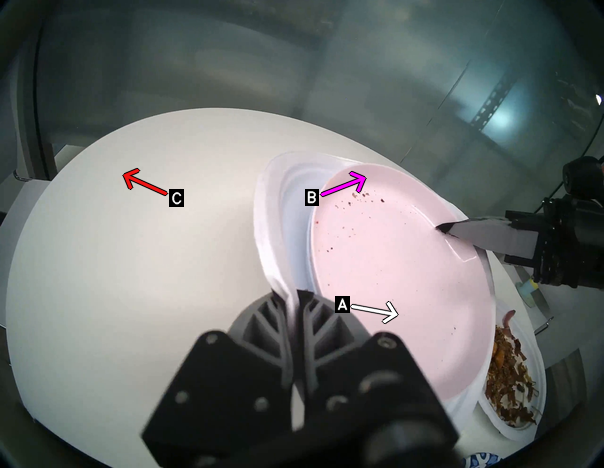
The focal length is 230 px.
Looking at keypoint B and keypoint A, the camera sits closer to keypoint A.
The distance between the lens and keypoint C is 27.3 cm.
